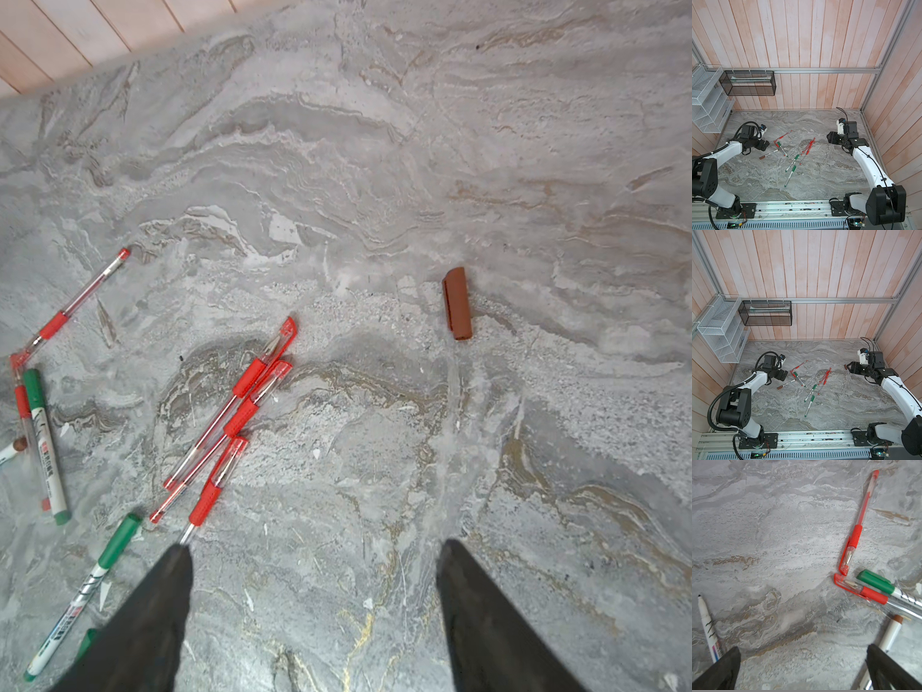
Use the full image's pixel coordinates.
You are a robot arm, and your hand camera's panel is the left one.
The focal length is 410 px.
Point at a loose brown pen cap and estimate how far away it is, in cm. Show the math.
Location: (456, 303)
Edges: (452, 269), (462, 340)
Apparent size = √((462 - 452)² + (340 - 269)²) = 72 px
Physical size ≈ 4.2 cm
Distance = focal length · physical size / apparent size = 410 · 4.2 / 72 = 23.9 cm
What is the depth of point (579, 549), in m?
0.211
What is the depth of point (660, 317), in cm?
22.1
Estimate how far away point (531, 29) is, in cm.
28.8
